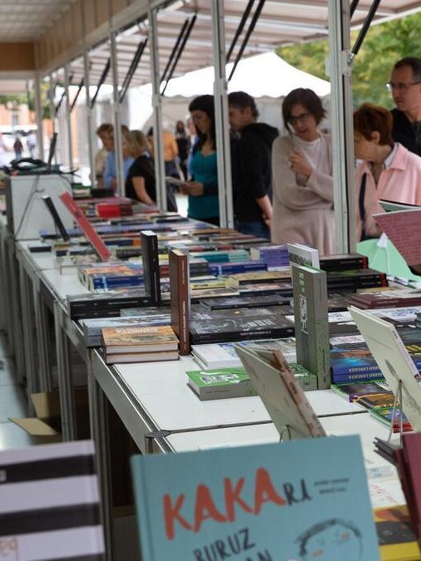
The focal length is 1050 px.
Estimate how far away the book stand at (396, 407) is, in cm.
160.6
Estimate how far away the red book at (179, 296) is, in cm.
247.3
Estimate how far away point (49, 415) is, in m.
3.87
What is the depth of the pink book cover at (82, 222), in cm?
398.6
